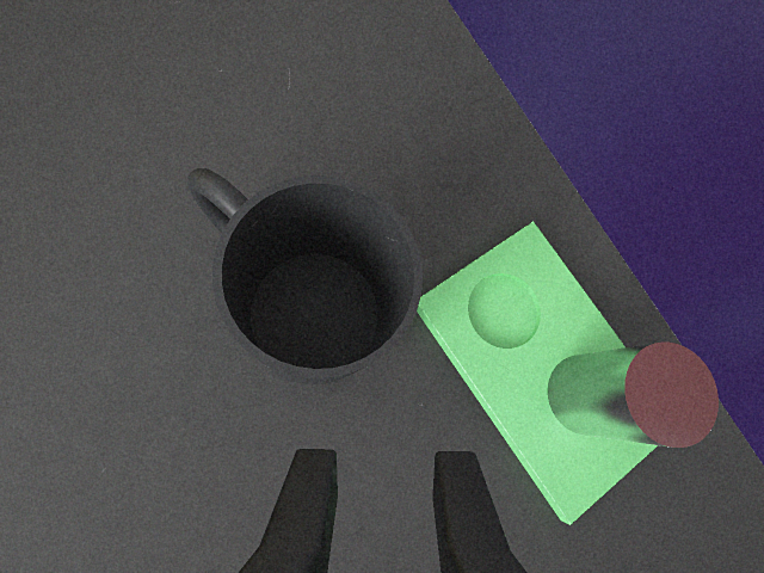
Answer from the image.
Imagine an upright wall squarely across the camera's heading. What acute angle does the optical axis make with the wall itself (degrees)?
15 deg
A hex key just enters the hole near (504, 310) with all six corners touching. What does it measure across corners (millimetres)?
41 millimetres
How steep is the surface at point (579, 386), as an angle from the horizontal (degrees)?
90 deg
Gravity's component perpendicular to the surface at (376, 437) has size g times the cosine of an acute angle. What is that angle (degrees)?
0 deg
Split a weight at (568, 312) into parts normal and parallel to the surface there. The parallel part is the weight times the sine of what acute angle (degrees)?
0 deg
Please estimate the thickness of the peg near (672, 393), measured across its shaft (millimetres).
42 millimetres
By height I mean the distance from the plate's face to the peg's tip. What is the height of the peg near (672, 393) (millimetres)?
64 millimetres
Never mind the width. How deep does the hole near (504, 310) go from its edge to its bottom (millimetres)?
5 millimetres
